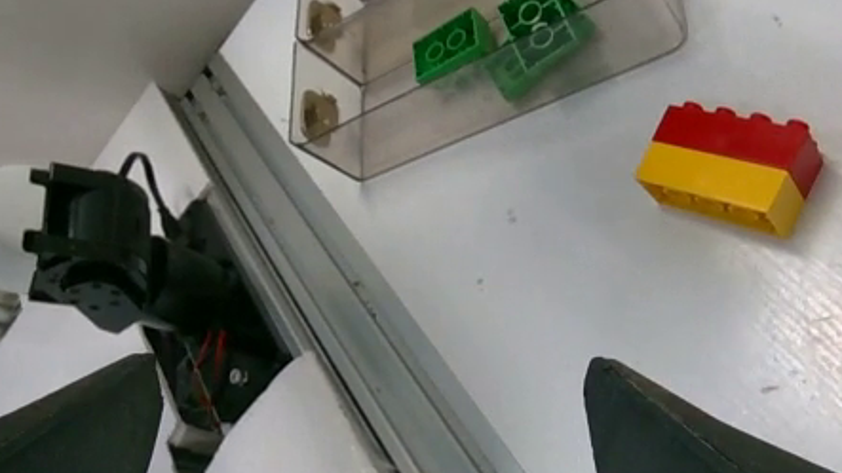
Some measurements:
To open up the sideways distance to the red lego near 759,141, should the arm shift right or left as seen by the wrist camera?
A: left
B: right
A
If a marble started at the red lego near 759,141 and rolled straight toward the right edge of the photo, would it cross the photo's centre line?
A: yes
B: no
B
